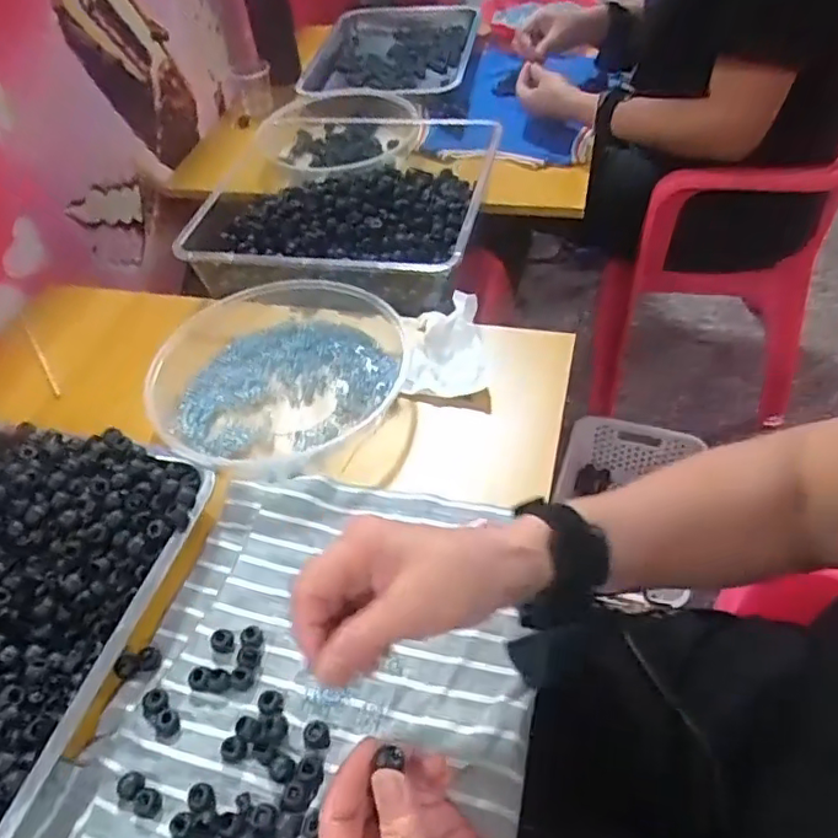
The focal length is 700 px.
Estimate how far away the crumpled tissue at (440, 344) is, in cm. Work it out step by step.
Edges: (454, 290), (454, 397)
Actual size ≈ 9.8 cm
Size in pixels = 397 − 290 = 107 px
Depth = focal length × actual size / size in pixels = 700 × 9.8 / 107 = 64.1 cm
